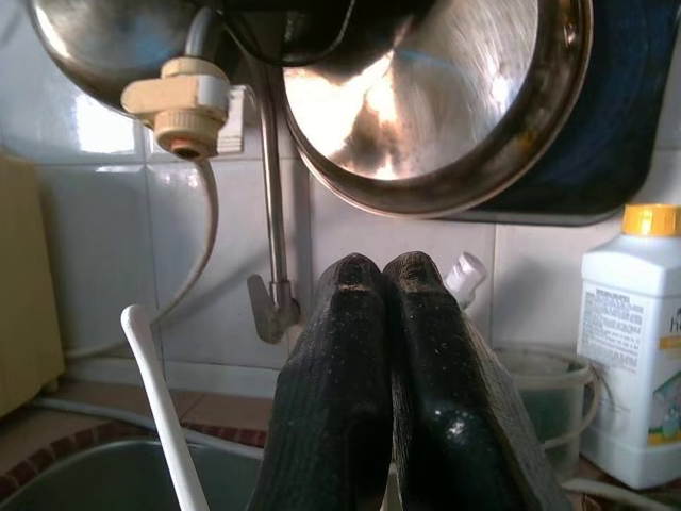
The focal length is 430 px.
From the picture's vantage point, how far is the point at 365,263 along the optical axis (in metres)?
0.09

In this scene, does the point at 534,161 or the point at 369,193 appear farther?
the point at 369,193

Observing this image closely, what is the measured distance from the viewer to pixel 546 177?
1.203 ft

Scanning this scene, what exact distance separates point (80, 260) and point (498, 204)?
481 millimetres

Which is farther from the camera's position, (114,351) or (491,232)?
(114,351)

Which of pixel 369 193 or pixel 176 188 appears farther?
pixel 176 188

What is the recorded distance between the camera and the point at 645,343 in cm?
33.0

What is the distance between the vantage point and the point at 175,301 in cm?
47.9

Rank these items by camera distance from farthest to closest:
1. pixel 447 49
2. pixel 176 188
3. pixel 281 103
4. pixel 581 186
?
pixel 176 188, pixel 281 103, pixel 581 186, pixel 447 49

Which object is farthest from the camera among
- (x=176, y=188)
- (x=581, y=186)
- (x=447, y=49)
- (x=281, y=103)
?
(x=176, y=188)

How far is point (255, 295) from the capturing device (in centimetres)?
40.8

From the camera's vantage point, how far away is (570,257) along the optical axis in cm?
42.4

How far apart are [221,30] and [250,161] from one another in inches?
6.98

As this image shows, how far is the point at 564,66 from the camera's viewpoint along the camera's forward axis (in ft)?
1.06

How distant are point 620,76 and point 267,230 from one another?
0.35 m

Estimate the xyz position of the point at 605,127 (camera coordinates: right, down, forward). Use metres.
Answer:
(0.220, -0.103, 0.351)

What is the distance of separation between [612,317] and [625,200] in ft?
0.34

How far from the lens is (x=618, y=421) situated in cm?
34.9

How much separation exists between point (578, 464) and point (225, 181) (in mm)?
438

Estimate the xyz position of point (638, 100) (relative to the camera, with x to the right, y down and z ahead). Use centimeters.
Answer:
(24.3, -12.3, 34.5)

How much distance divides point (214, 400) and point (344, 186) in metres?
0.29

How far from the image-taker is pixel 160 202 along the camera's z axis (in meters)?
0.49

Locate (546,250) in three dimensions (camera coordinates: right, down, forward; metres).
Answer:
(0.207, -0.001, 0.427)
